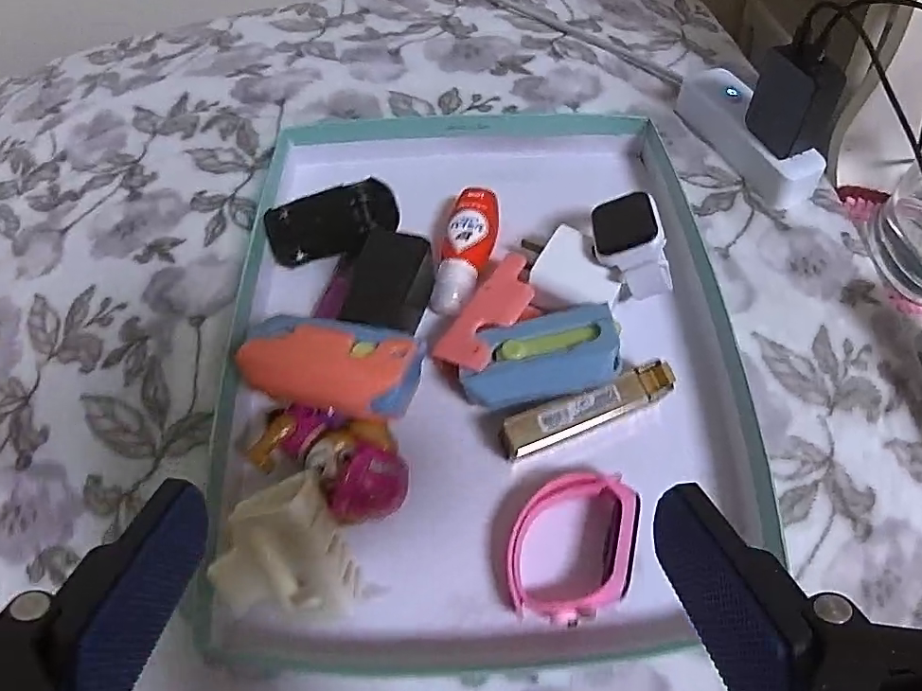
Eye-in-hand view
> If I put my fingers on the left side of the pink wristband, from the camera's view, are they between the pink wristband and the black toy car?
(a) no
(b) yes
(b) yes
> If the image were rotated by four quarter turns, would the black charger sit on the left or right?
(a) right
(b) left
(a) right
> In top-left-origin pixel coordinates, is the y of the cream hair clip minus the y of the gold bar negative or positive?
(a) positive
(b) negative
(a) positive
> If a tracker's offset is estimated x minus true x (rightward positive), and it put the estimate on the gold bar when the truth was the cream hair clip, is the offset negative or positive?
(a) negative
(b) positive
(b) positive
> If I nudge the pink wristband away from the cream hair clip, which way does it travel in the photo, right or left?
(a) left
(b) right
(b) right
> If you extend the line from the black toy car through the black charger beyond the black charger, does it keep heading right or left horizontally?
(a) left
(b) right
(b) right
